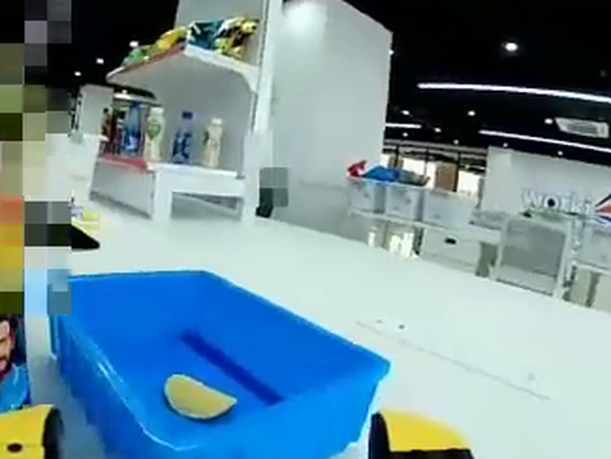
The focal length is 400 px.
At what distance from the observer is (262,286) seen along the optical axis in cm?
62.9

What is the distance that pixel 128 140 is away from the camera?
1260mm

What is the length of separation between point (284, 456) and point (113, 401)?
3.81 inches

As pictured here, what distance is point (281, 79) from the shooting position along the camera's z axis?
3066mm

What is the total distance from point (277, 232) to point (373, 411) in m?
0.904

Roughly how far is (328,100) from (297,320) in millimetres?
2955

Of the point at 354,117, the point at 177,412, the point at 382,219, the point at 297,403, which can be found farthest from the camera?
the point at 354,117

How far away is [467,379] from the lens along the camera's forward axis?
0.396 metres

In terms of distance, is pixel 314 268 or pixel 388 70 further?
pixel 388 70

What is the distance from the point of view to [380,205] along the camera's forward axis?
286.6 cm

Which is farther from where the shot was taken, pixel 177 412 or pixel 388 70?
pixel 388 70

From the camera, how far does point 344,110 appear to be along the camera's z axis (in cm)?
320.5

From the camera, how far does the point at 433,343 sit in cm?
49.3

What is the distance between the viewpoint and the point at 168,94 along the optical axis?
5.024ft

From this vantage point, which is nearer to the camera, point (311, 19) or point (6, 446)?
point (6, 446)

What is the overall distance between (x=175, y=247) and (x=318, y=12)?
2801mm

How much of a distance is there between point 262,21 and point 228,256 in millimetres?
923

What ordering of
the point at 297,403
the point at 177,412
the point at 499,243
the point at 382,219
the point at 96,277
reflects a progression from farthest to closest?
the point at 382,219 → the point at 499,243 → the point at 96,277 → the point at 177,412 → the point at 297,403

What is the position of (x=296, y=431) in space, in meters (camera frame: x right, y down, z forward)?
(-0.001, 0.107, 0.192)

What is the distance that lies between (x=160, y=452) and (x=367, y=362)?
15.6 centimetres

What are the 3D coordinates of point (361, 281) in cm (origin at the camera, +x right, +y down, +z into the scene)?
(11.1, 9.9, 76.4)

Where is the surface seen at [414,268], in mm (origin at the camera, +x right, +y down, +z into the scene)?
(275, 95, 966)

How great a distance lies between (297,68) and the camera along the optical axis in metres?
3.000
